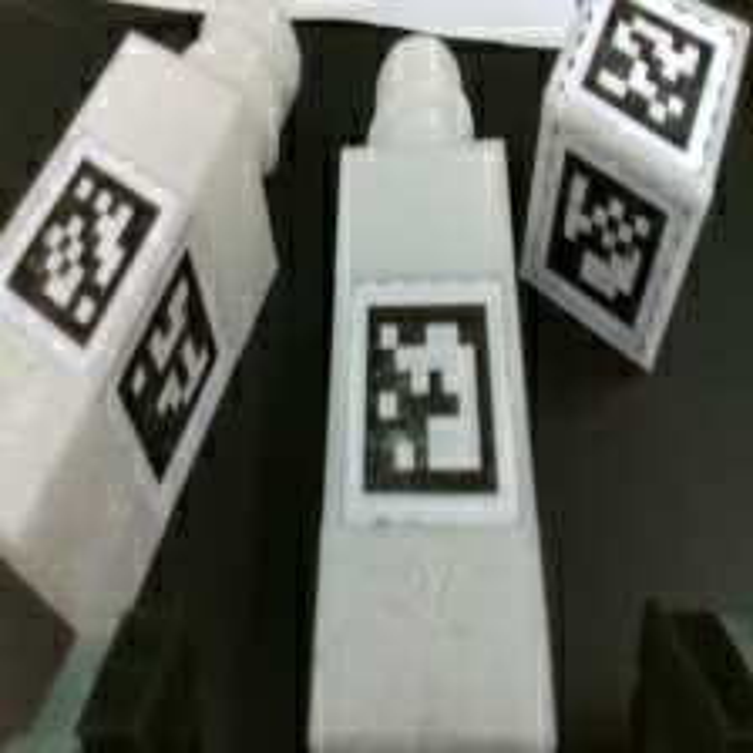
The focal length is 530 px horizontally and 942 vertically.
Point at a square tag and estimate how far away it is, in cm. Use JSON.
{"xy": [428, 408], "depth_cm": 8.1}
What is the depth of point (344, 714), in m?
0.068
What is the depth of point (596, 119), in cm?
10.0
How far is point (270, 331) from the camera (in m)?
0.125
